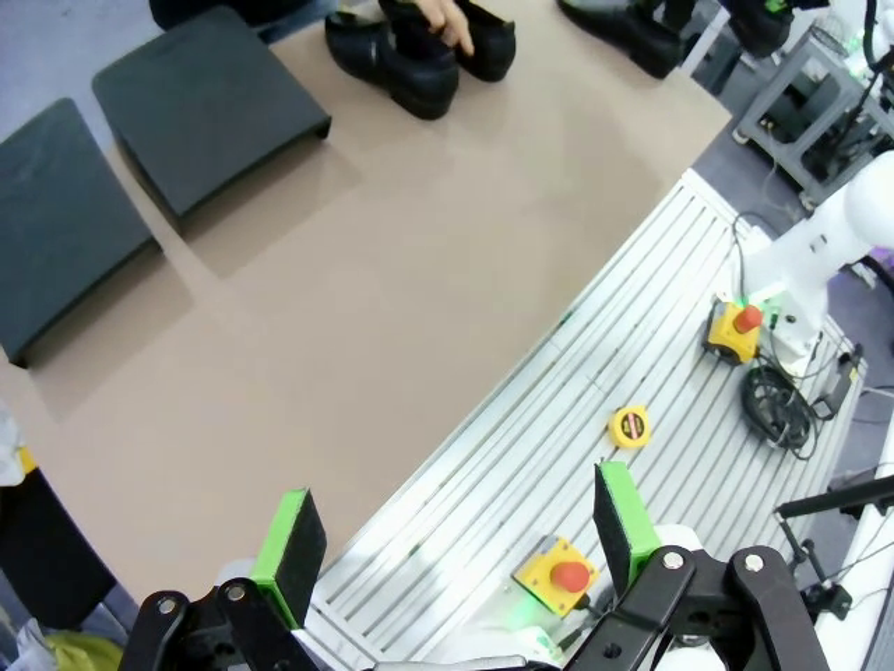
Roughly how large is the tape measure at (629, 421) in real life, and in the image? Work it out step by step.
True size ≈ 5.8 cm
Opposite edges: (629, 407), (629, 448)
Apparent size = 448 - 407 = 41 px
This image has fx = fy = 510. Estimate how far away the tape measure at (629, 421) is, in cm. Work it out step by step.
Distance = focal length * true size / apparent size = 510 * 5.8 / 41 = 72.1 cm
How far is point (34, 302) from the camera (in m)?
0.399
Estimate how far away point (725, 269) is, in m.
0.845
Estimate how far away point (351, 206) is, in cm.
58.4
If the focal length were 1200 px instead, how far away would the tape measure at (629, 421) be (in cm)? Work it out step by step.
Distance = focal length * true size / apparent size = 1200 * 5.8 / 41 = 169.8 cm
